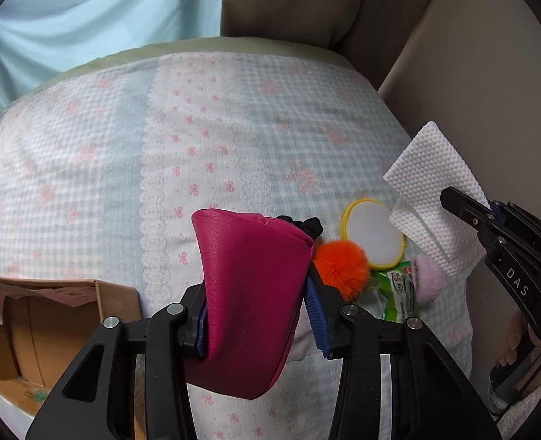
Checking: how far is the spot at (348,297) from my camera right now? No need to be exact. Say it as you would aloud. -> two hundred twenty-two millimetres
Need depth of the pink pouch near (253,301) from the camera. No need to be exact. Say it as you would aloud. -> eighty-eight millimetres
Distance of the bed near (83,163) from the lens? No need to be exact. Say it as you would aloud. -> two hundred fifty-nine millimetres
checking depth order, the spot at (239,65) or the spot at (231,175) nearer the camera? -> the spot at (231,175)
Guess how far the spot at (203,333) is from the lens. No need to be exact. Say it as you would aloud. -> seventy-two millimetres
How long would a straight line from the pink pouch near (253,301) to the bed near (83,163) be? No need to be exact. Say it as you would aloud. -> three hundred sixty-four millimetres
